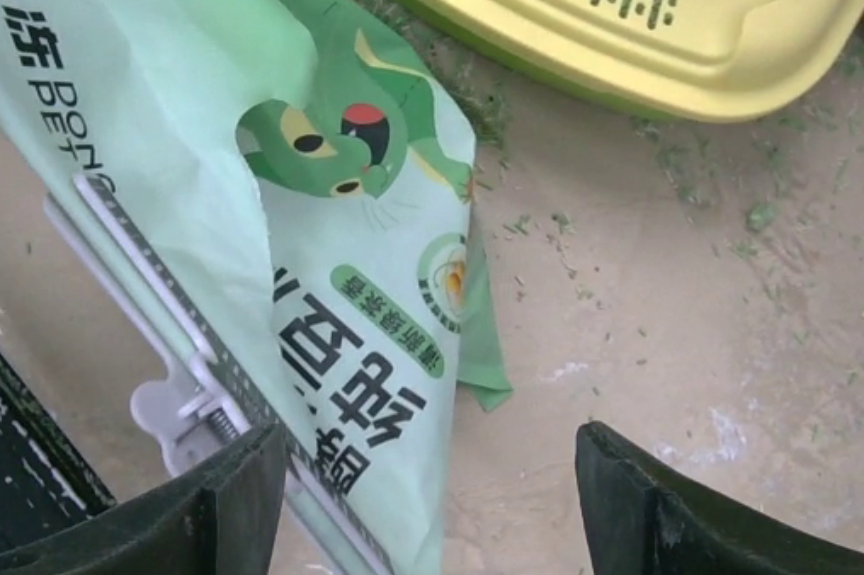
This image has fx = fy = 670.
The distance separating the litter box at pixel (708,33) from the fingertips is 23.9 cm.
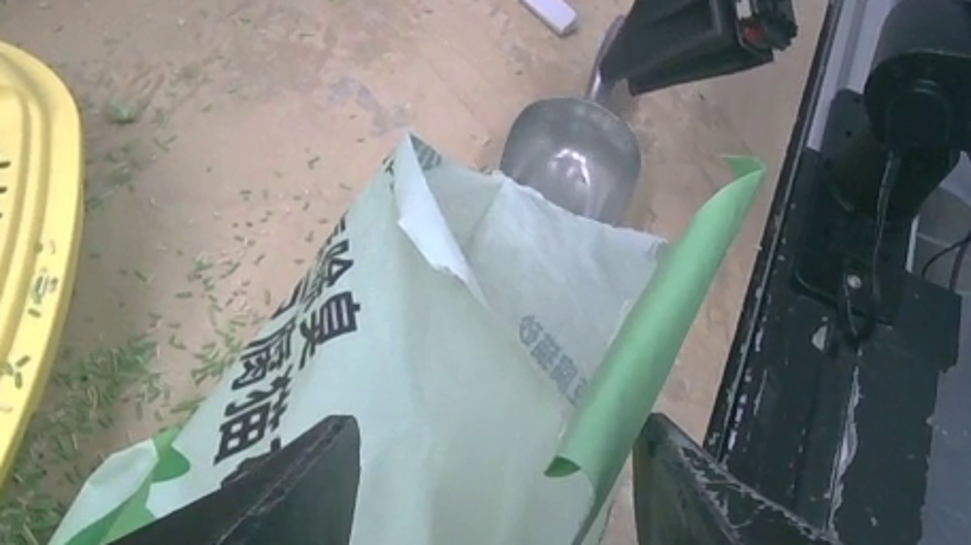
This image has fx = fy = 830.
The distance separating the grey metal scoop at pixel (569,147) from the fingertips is 35.2 cm.
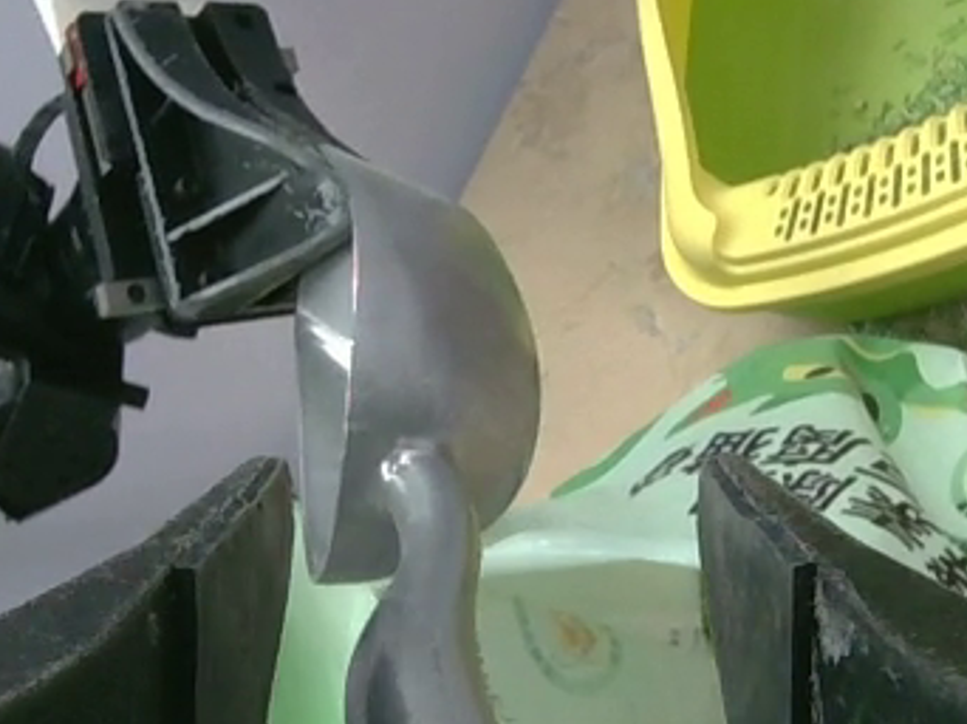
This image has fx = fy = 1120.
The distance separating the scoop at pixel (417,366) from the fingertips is 8.2 cm.
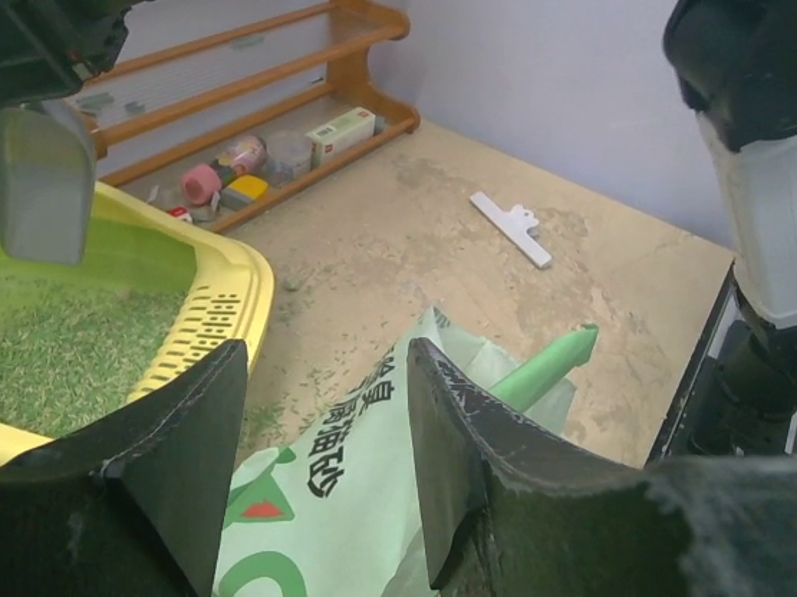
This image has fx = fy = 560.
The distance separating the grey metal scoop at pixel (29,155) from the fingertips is 32.4 cm.
